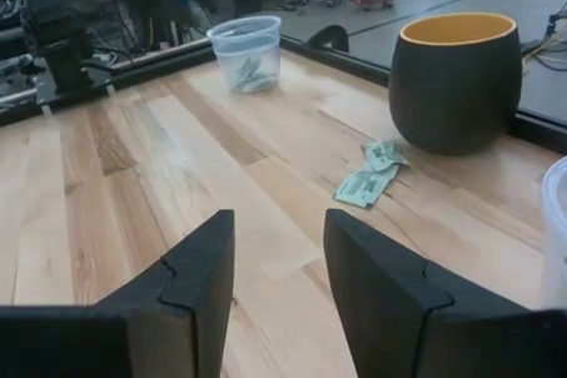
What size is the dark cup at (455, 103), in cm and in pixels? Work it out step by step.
Physical span ≈ 12.9 cm
Endpoints: (455, 14), (455, 154)
Span in the image = 154 - 14 = 140 px
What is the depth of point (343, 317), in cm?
9.2
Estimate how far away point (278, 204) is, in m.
0.352
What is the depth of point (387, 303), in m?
0.070
